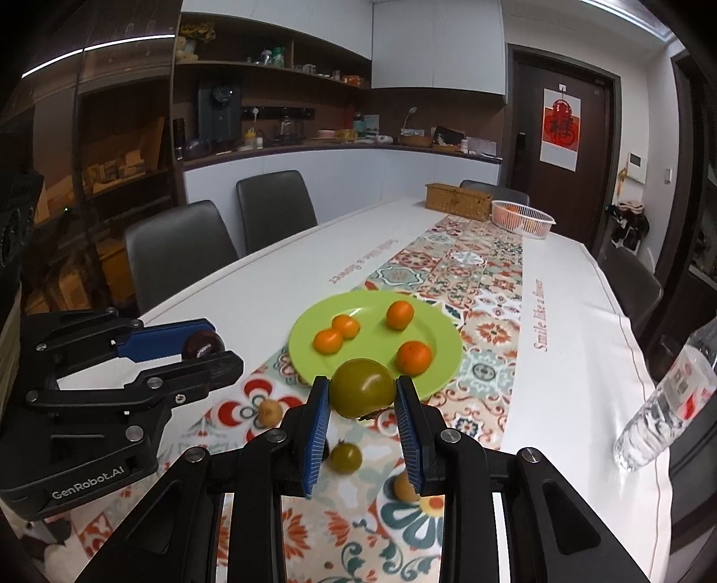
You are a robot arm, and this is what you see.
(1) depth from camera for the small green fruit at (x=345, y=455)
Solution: 8.3 in.
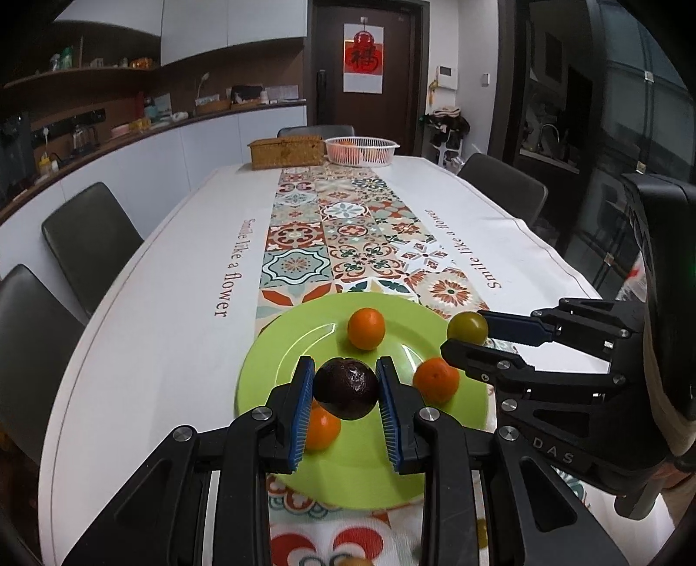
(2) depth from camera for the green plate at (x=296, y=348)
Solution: 9.9 in.
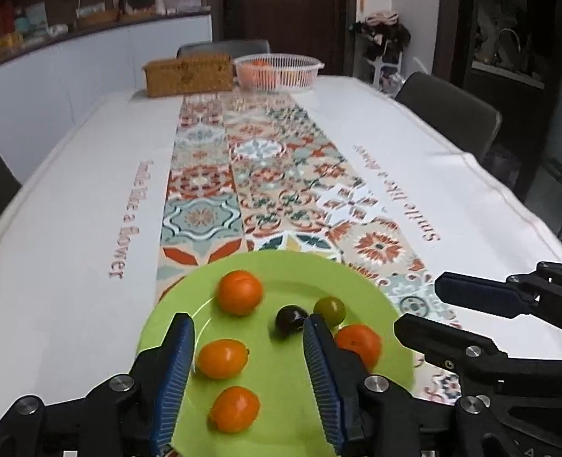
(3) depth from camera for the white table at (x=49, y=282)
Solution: 11.9 in.
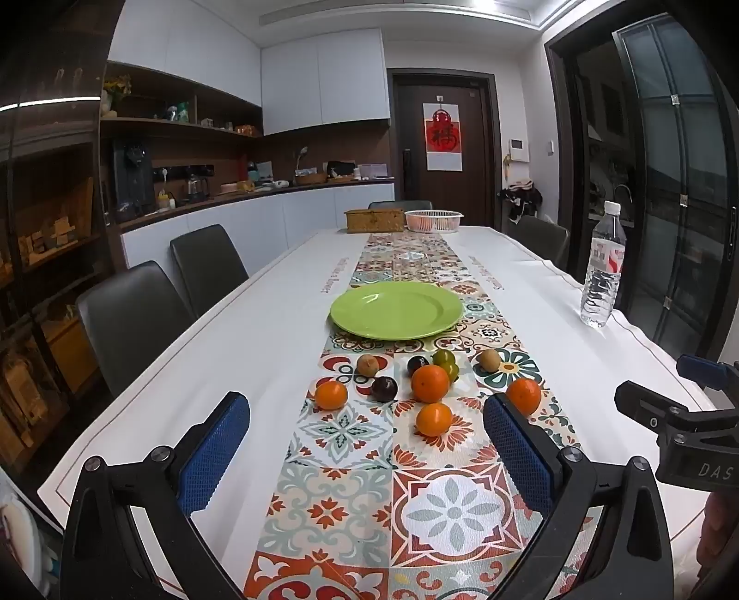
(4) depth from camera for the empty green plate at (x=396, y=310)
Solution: 19.2 in.
